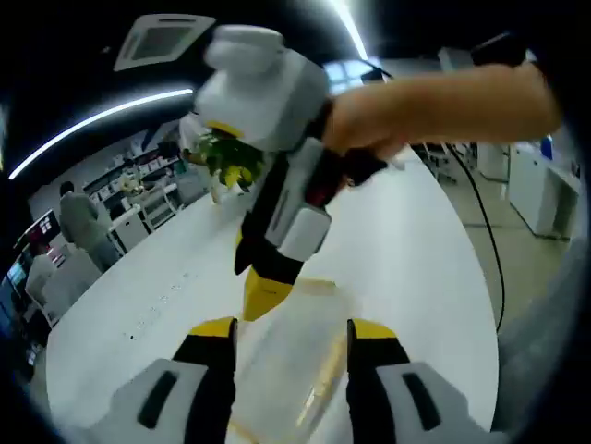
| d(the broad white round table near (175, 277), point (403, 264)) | 50.4 cm |
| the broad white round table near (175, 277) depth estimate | 41.8 cm |
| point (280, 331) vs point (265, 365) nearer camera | point (265, 365) |
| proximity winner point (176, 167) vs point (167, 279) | point (167, 279) |
